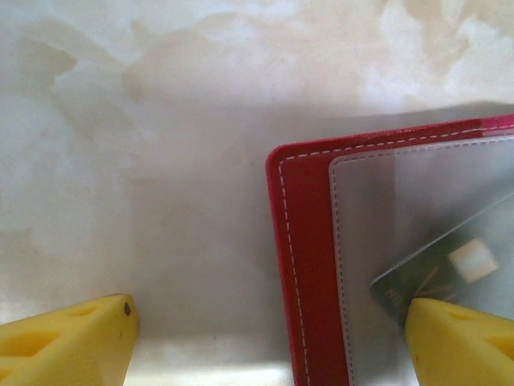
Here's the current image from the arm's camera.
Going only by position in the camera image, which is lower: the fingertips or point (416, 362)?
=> point (416, 362)
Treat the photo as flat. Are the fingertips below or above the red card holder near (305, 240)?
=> below
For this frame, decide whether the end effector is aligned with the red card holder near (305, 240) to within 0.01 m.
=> no
